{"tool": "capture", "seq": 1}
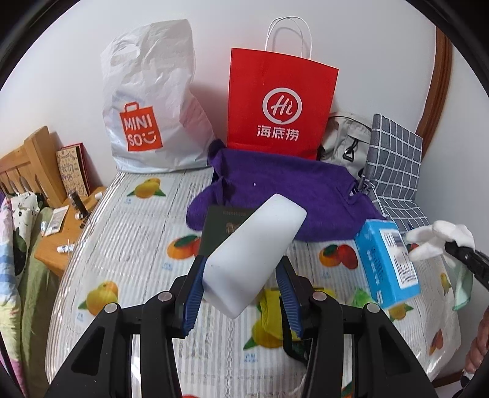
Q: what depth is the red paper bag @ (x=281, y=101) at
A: 33.5 centimetres
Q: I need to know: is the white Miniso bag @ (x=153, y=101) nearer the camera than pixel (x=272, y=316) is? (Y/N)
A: N
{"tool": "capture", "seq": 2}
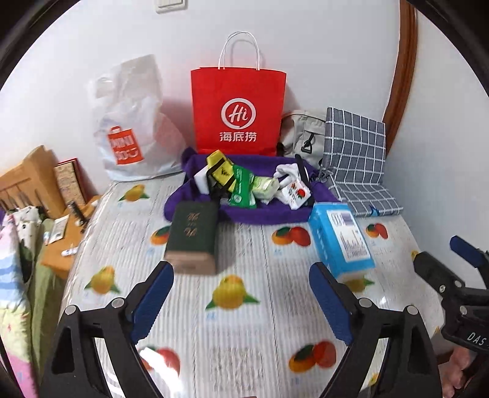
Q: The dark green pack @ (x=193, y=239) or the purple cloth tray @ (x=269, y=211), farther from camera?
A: The purple cloth tray
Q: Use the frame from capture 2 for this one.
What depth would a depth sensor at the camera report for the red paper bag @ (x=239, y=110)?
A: 41.4 centimetres
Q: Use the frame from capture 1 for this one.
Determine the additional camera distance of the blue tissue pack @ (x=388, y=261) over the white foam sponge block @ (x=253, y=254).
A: 12.2 centimetres
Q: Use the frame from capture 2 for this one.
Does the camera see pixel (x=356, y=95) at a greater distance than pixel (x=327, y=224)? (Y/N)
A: Y
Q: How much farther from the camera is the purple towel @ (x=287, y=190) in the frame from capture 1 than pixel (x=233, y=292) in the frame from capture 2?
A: 9.9 centimetres
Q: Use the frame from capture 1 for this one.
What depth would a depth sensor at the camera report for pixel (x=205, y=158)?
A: 40.3 centimetres
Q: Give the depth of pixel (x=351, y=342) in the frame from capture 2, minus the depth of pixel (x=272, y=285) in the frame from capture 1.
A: -19.8 centimetres
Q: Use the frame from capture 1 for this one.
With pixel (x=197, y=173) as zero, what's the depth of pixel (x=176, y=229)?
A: -10.5 centimetres
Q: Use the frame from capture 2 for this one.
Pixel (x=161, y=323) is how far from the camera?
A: 24.1 centimetres
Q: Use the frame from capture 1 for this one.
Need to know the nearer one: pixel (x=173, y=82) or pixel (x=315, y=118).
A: Pixel (x=173, y=82)
